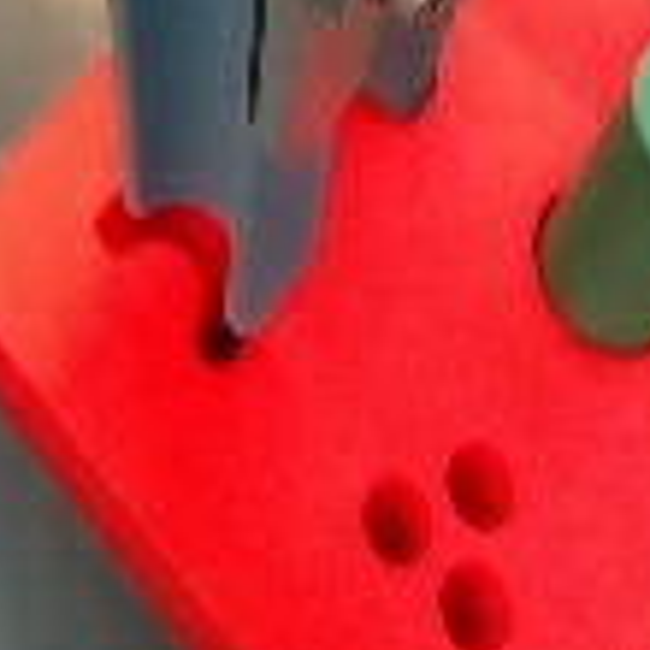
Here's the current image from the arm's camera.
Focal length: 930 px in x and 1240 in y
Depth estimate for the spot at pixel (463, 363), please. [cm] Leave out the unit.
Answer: 22.6
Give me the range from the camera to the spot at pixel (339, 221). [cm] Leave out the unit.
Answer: 23.2
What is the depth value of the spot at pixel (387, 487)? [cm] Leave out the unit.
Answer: 21.6
